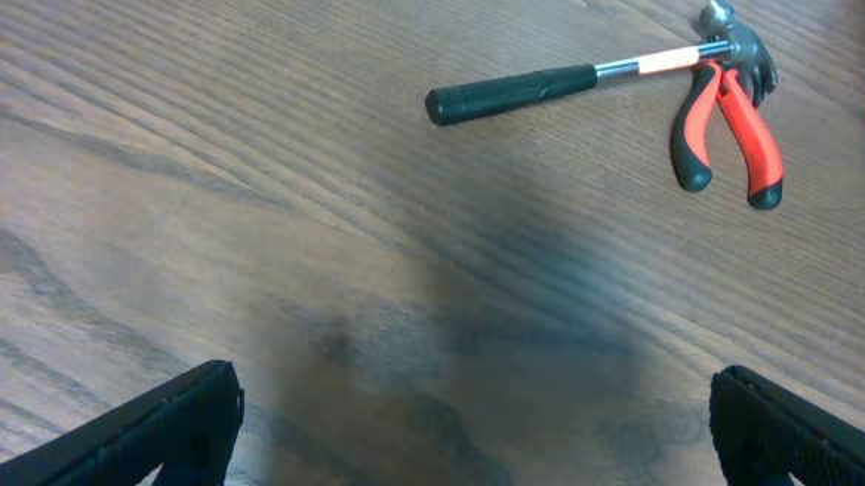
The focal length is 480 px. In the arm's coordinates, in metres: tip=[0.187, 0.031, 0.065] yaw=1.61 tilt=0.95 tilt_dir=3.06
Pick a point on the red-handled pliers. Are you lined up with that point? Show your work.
Red-handled pliers: pixel (716, 79)
Going straight down, the gripper lands at: (434, 424)
Error right in the image: about 0.134 m
Error up in the image: about 0.165 m
Image right, in the arm's axes = (cos(yaw), sin(yaw)) = (cos(1.61), sin(1.61)) = (-0.039, 0.999)
Image up, in the arm's axes = (-sin(yaw), cos(yaw)) = (-0.999, -0.039)
Move = error right * image right + error up * image up = 0.134 * (-0.039, 0.999) + 0.165 * (-0.999, -0.039) = (-0.170, 0.127) m
Target = tip + move = (0.187, 0.031) + (-0.170, 0.127) = (0.017, 0.158) m
Length of the move = sqrt((-0.170)^2 + 0.127^2) = 0.212 m
Lined up (within 0.02 m)? 0.212 >= 0.02, so no
